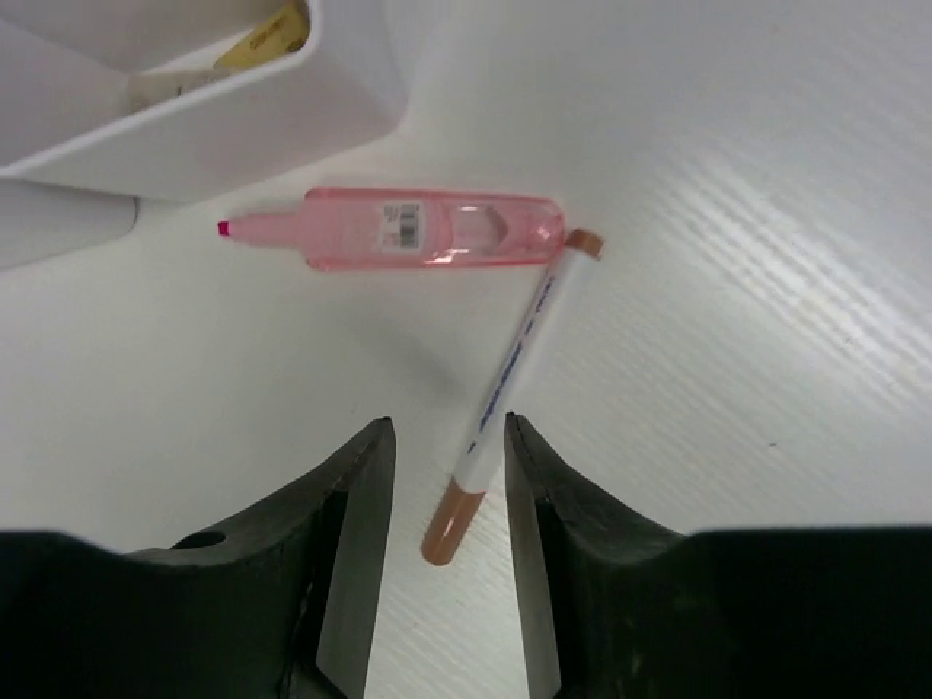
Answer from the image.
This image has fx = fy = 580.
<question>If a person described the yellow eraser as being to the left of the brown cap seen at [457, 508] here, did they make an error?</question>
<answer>No</answer>
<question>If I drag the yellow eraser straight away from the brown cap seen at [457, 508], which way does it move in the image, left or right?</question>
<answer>Left</answer>
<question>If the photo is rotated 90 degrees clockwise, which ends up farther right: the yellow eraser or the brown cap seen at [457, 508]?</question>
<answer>The yellow eraser</answer>
